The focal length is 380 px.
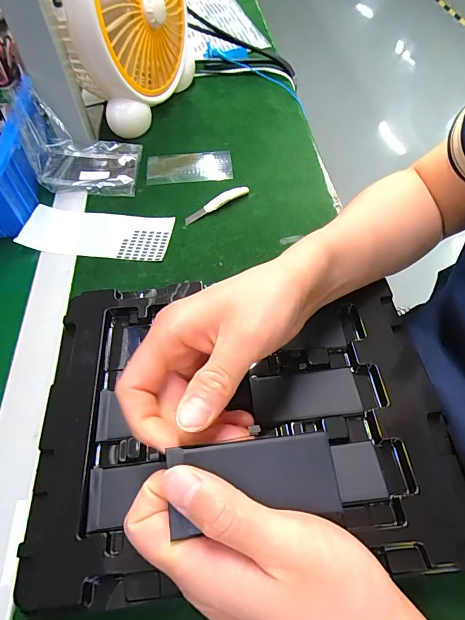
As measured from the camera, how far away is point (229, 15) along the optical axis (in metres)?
0.75

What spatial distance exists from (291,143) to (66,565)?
0.51m

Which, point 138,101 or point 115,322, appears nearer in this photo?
point 115,322

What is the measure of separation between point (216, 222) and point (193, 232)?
3.0cm

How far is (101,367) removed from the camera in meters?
0.29

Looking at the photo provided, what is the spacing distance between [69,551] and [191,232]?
0.30 metres

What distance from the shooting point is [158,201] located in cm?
44.6

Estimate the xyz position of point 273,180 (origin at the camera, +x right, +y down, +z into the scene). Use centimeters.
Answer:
(5.0, -16.0, 46.3)

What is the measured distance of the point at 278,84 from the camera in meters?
0.59

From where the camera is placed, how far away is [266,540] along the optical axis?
145 millimetres

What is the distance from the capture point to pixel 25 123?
419 mm

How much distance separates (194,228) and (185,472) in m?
0.31

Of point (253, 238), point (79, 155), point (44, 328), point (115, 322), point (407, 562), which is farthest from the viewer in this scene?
point (79, 155)

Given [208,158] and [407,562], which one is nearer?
[407,562]

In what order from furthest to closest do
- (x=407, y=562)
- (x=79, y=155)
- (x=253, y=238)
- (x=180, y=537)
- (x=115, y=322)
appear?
(x=79, y=155) > (x=253, y=238) > (x=115, y=322) > (x=407, y=562) > (x=180, y=537)

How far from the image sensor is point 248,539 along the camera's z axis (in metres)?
0.14

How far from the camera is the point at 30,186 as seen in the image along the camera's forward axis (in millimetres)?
425

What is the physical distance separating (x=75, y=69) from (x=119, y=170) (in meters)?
0.13

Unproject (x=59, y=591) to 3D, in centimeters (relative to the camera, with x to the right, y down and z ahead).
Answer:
(-9.6, 15.6, 20.8)

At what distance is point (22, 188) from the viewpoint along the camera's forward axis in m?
0.42

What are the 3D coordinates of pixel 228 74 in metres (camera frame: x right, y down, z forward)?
(-0.007, -0.385, 0.615)

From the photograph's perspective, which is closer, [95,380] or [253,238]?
[95,380]

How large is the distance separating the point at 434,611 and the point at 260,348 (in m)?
0.20
